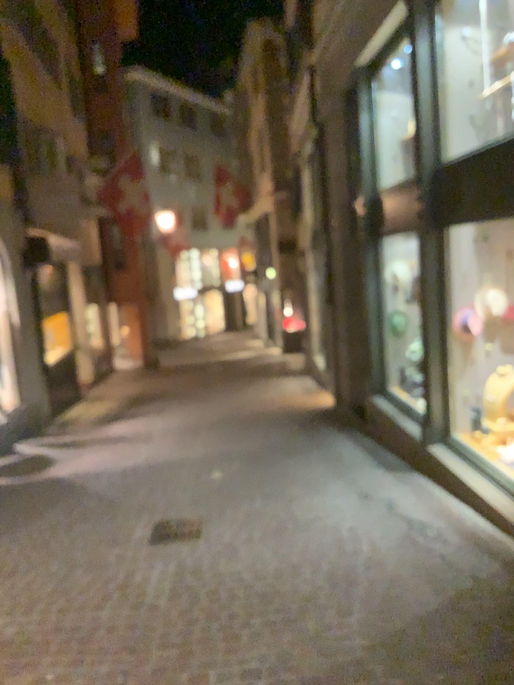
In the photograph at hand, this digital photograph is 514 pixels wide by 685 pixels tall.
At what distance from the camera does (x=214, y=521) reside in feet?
14.3

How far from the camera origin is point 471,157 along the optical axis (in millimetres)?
4062

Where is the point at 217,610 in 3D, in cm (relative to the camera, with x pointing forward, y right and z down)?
(307, -20, 144)

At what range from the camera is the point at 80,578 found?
3590mm

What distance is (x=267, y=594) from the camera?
10.4ft

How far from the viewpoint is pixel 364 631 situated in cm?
275

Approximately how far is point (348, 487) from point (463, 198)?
8.01 ft

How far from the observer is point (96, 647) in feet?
9.32

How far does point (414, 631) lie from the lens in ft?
8.87

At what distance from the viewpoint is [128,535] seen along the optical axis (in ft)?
13.8

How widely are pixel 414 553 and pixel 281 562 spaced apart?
0.80m

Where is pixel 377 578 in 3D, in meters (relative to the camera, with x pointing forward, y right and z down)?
(3.23, 0.67, 1.34)

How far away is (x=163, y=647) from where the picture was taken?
279 cm

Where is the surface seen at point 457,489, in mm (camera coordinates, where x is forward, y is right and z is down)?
(4449, 1530, 1172)
